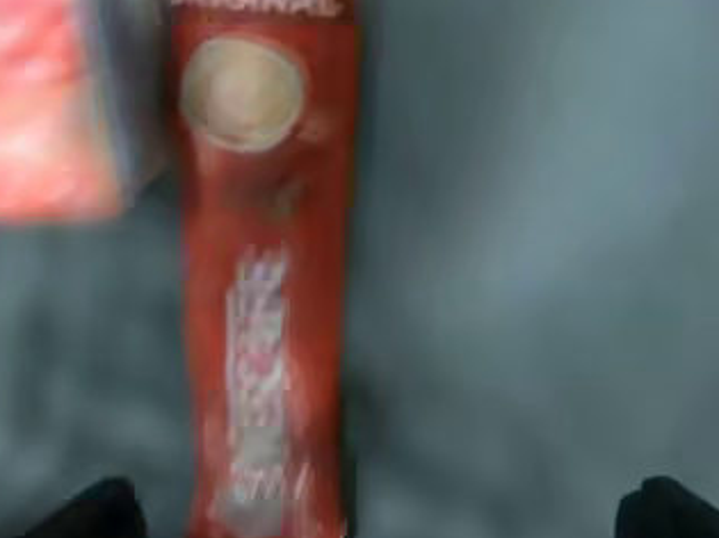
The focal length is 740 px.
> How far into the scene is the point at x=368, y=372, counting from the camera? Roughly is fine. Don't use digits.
fourteen centimetres
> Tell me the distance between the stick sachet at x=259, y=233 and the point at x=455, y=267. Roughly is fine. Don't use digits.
four centimetres
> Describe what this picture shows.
A blurry close-up shows a narrow printed packet lying on a grey surface beside part of another item, with dark gripper tips at the bottom corners.
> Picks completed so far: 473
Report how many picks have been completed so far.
So far, 473 picks have been completed.
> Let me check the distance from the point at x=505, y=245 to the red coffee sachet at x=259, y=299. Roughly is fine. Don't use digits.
four centimetres
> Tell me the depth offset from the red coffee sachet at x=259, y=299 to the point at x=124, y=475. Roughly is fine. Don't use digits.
three centimetres
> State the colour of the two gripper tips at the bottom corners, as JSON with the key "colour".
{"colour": "black"}
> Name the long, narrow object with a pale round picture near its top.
A stick sachet
